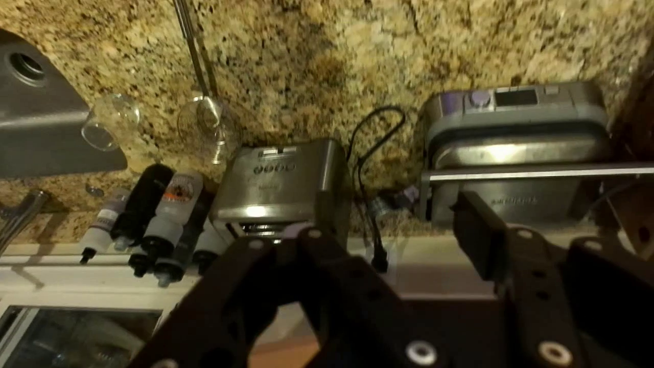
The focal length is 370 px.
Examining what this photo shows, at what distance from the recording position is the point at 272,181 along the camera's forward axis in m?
0.75

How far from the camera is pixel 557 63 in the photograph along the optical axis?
0.64 m

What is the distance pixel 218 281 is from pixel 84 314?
119.5cm

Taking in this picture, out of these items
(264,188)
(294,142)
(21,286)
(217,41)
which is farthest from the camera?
(21,286)

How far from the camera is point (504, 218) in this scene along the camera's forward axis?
71.7cm

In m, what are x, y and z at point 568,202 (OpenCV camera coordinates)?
(0.420, 0.032, 0.660)

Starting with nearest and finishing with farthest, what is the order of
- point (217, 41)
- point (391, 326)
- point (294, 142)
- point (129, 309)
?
point (391, 326)
point (217, 41)
point (294, 142)
point (129, 309)

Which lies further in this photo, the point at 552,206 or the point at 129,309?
the point at 129,309

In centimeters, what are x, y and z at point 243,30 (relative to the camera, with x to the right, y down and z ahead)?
(-14.9, -26.7, 65.0)

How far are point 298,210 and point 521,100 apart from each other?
0.44 m

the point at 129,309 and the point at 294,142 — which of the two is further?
the point at 129,309

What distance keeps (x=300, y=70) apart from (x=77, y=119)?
887 millimetres

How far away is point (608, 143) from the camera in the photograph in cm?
60.0

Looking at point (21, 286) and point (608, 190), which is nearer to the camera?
point (608, 190)

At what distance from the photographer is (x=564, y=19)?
1.918 feet

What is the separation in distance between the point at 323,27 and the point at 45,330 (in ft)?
3.69

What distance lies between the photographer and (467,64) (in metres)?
0.66

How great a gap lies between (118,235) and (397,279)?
0.61 metres

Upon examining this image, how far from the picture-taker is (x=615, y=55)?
0.62 metres

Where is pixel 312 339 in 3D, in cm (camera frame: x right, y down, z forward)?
(-3.4, 31.8, 77.0)

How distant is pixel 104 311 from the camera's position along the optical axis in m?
1.01

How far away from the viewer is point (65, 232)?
1.10 m

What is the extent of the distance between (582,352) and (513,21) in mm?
647
